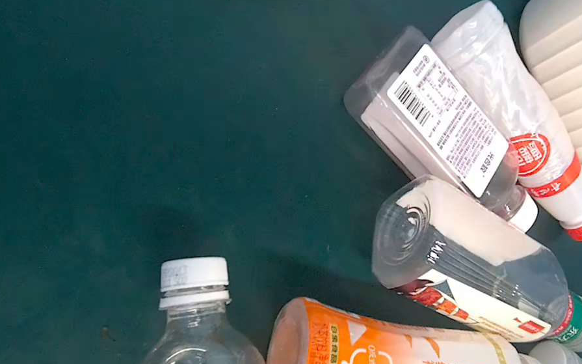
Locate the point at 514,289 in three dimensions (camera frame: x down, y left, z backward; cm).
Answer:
(6.1, -13.4, -23.9)

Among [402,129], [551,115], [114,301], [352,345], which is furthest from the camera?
[551,115]

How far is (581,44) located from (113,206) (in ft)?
1.121

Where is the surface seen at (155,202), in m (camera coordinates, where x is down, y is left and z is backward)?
(0.011, 0.069, -0.254)

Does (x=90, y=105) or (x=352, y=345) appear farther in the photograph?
(x=90, y=105)

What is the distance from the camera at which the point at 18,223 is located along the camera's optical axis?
23.5 cm

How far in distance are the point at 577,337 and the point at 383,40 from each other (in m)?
0.253

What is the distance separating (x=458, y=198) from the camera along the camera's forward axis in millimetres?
238

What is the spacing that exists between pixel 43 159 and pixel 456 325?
267 millimetres

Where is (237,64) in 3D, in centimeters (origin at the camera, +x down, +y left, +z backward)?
(-6.7, 2.9, -28.3)

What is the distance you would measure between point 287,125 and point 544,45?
23.4cm

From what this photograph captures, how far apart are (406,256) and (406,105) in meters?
0.089

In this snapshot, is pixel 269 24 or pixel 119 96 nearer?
pixel 119 96

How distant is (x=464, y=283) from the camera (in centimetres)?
22.8

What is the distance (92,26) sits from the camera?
26.1 centimetres

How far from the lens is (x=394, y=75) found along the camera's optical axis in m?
0.267

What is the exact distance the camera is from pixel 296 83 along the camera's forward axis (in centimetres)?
29.3

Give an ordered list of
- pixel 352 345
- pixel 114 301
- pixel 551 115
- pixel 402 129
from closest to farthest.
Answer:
pixel 352 345, pixel 114 301, pixel 402 129, pixel 551 115

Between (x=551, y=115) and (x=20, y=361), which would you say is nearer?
(x=20, y=361)

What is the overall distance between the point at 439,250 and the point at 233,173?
0.415ft

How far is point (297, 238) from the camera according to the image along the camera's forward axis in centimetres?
27.5

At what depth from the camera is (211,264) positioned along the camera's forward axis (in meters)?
0.218

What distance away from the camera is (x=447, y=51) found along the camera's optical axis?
282 millimetres
